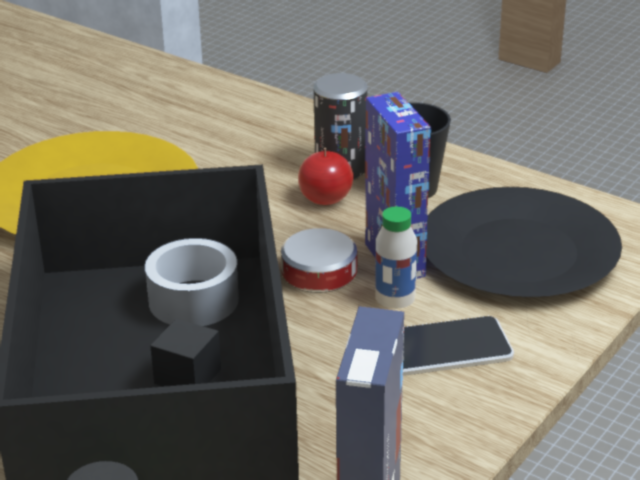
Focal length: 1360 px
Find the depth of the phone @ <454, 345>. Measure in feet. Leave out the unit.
4.6
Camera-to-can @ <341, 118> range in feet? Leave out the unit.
5.4
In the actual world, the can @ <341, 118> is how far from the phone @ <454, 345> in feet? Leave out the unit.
1.2
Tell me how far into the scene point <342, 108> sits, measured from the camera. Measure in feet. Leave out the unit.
5.4
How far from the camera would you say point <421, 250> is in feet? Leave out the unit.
4.9
